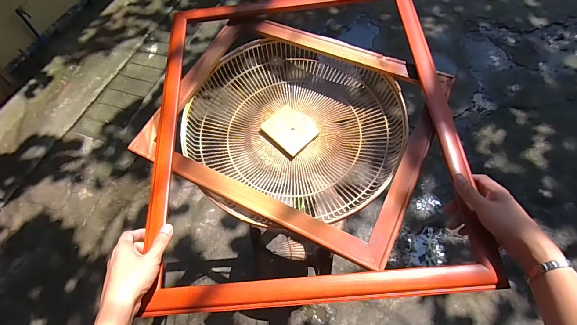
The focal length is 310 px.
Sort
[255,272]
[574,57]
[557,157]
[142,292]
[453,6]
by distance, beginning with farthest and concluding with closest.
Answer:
1. [453,6]
2. [574,57]
3. [557,157]
4. [255,272]
5. [142,292]

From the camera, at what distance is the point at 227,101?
0.72 metres

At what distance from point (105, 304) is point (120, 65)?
7.159 ft

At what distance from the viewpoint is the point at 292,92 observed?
0.73m

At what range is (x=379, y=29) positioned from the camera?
6.943 feet

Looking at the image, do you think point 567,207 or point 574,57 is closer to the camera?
point 567,207

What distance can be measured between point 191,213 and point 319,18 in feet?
5.35

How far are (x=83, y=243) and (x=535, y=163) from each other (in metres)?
2.31

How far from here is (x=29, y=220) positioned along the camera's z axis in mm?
1622

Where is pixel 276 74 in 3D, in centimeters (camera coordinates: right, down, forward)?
(-2.9, -21.1, 75.5)

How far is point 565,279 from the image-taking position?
1.191 ft

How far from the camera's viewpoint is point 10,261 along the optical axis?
1.50 metres

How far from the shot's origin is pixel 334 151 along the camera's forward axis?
0.65m

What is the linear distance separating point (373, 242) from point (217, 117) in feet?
1.40

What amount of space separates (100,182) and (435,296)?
174.3 centimetres

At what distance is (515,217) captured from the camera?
0.42 m

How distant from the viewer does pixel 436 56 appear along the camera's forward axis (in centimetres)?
206.8

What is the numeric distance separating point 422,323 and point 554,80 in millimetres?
1602

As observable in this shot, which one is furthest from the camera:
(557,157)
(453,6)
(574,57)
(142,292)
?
(453,6)

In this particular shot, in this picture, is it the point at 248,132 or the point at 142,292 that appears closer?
the point at 142,292

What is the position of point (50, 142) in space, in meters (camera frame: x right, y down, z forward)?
(-1.426, -0.122, 1.877)

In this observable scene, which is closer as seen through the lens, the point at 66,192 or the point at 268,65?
the point at 268,65

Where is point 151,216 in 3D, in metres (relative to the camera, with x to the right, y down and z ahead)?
(-0.226, 0.088, 0.516)
